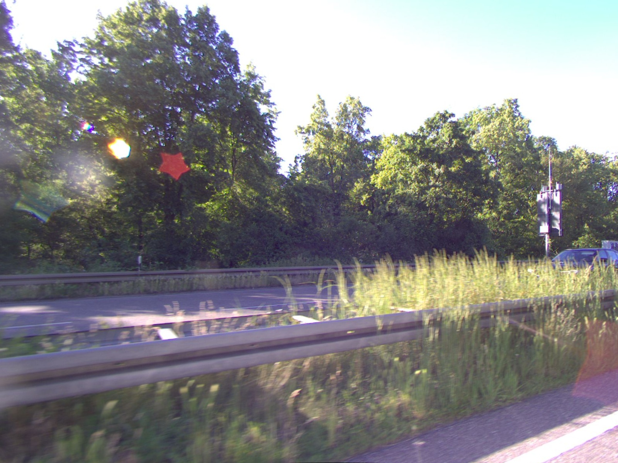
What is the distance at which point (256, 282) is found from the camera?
1502cm

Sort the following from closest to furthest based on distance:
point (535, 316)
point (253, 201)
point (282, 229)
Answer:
point (535, 316) < point (282, 229) < point (253, 201)

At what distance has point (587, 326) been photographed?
4.97 m

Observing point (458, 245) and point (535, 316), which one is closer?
point (535, 316)

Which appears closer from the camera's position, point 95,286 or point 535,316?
point 535,316

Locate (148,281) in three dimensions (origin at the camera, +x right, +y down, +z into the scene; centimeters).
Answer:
(-557, 168, 1374)

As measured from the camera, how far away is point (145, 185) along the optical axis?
17.2 meters

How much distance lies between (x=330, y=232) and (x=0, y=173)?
21164mm

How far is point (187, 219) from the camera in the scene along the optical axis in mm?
19442

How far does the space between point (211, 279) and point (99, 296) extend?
3.59 m

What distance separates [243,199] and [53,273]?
37.5ft

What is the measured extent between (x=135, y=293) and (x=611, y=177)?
72576 mm

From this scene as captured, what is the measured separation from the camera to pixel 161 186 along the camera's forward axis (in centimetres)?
1819

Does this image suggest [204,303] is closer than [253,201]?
Yes

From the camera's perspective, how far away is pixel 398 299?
4389 millimetres

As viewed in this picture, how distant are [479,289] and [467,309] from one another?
72 cm

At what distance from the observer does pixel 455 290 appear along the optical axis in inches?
167

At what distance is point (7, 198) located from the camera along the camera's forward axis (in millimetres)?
16298

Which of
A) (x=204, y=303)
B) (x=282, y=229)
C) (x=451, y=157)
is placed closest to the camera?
(x=204, y=303)

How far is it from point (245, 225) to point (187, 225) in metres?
2.84

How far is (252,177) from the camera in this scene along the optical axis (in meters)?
20.0

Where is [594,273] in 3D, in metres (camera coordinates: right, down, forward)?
(4.98, 0.71, 6.29)

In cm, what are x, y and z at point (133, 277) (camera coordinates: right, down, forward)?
(-602, 153, 1360)
